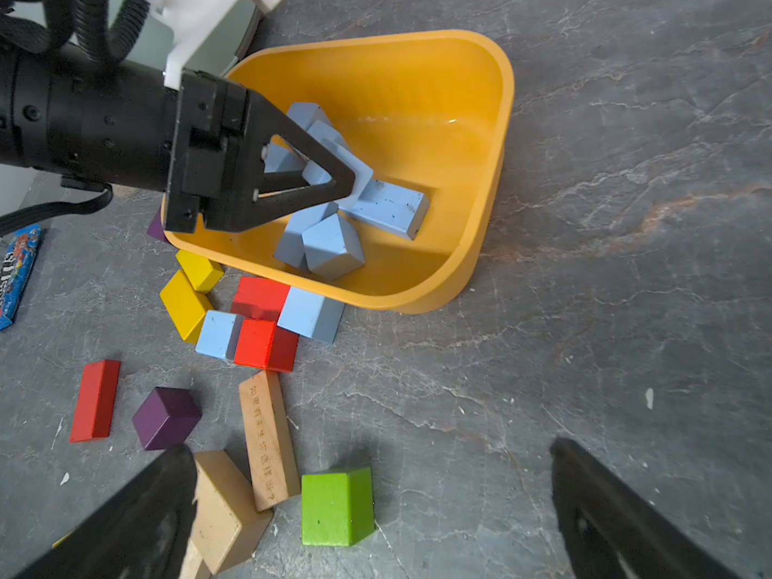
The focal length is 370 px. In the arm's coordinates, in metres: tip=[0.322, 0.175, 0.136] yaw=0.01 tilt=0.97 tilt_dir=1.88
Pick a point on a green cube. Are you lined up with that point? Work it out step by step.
Green cube: pixel (337, 493)
Where the gripper would land if lowered vertically: (466, 447)
Offset right in the image: about -0.063 m
Offset up in the image: about -0.020 m
Image right, in the arm's axes = (cos(yaw), sin(yaw)) = (cos(0.01), sin(0.01)) = (1.000, 0.010)
Image up, in the arm's axes = (-sin(yaw), cos(yaw)) = (-0.010, 1.000)
Move = offset right * image right + offset up * image up = -0.063 * (1.000, 0.010) + (-0.020) * (-0.010, 1.000) = (-0.063, -0.021) m
Target = tip + move = (0.322, 0.175) + (-0.063, -0.021) = (0.259, 0.154) m
Length of the move = sqrt((-0.063)^2 + (-0.021)^2) = 0.066 m
Lined up (within 0.02 m)? 0.066 >= 0.02, so no
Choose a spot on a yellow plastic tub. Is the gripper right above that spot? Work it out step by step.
Yellow plastic tub: pixel (413, 95)
Where the gripper would land if lowered vertically: (466, 447)
Offset right in the image: about -0.010 m
Offset up in the image: about 0.217 m
Image right, in the arm's axes = (cos(yaw), sin(yaw)) = (cos(0.01), sin(0.01)) = (1.000, 0.010)
Image up, in the arm's axes = (-sin(yaw), cos(yaw)) = (-0.010, 1.000)
Move = offset right * image right + offset up * image up = -0.010 * (1.000, 0.010) + 0.217 * (-0.010, 1.000) = (-0.012, 0.217) m
Target = tip + move = (0.322, 0.175) + (-0.012, 0.217) = (0.310, 0.392) m
Length of the move = sqrt((-0.012)^2 + 0.217^2) = 0.217 m
Lined up (within 0.02 m)? 0.217 >= 0.02, so no
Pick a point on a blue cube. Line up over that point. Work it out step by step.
Blue cube: pixel (312, 313)
Where the gripper would land if lowered vertically: (466, 447)
Offset right in the image: about -0.085 m
Offset up in the image: about 0.071 m
Image right, in the arm's axes = (cos(yaw), sin(yaw)) = (cos(0.01), sin(0.01)) = (1.000, 0.010)
Image up, in the arm's axes = (-sin(yaw), cos(yaw)) = (-0.010, 1.000)
Move = offset right * image right + offset up * image up = -0.085 * (1.000, 0.010) + 0.071 * (-0.010, 1.000) = (-0.086, 0.070) m
Target = tip + move = (0.322, 0.175) + (-0.086, 0.070) = (0.236, 0.245) m
Length of the move = sqrt((-0.086)^2 + 0.070^2) = 0.111 m
Lined up before the move (within 0.02 m)? 0.111 >= 0.02, so no
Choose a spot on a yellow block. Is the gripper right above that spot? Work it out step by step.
Yellow block: pixel (202, 275)
Where the gripper would land if lowered vertically: (466, 447)
Offset right in the image: about -0.209 m
Offset up in the image: about 0.121 m
Image right, in the arm's axes = (cos(yaw), sin(yaw)) = (cos(0.01), sin(0.01)) = (1.000, 0.010)
Image up, in the arm's axes = (-sin(yaw), cos(yaw)) = (-0.010, 1.000)
Move = offset right * image right + offset up * image up = -0.209 * (1.000, 0.010) + 0.121 * (-0.010, 1.000) = (-0.210, 0.119) m
Target = tip + move = (0.322, 0.175) + (-0.210, 0.119) = (0.112, 0.294) m
Length of the move = sqrt((-0.210)^2 + 0.119^2) = 0.241 m
Lined up (within 0.02 m)? 0.241 >= 0.02, so no
